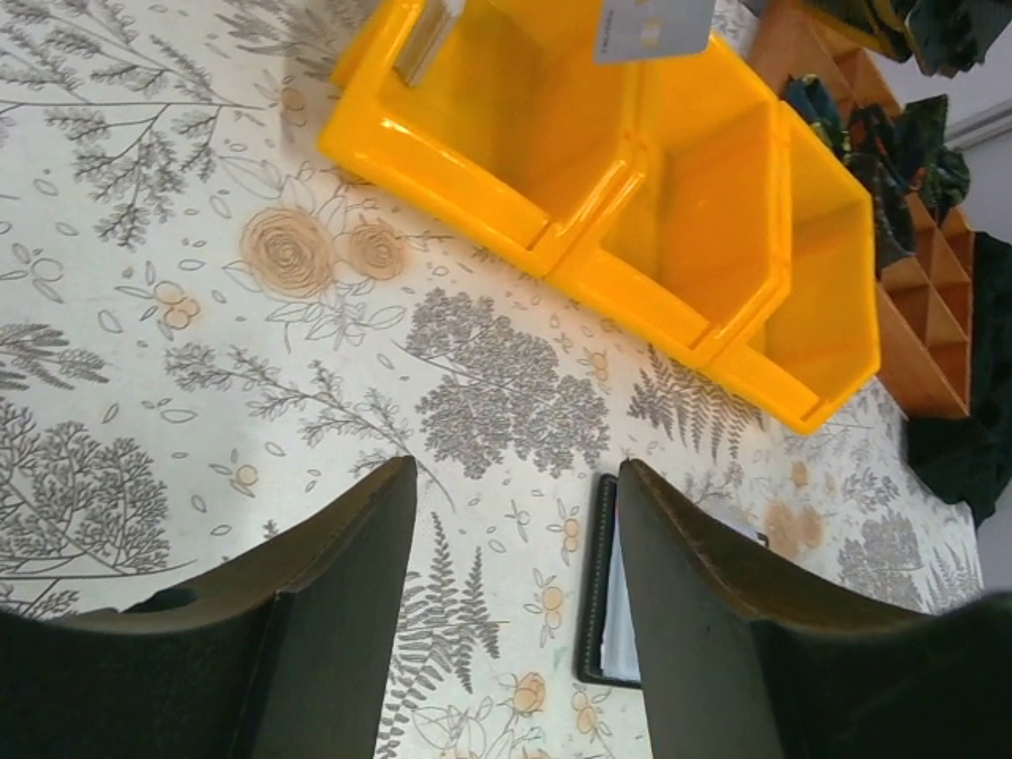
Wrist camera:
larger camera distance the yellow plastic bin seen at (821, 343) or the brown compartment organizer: The brown compartment organizer
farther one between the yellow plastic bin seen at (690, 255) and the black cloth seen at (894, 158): The black cloth
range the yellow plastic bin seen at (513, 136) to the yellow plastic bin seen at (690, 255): 137mm
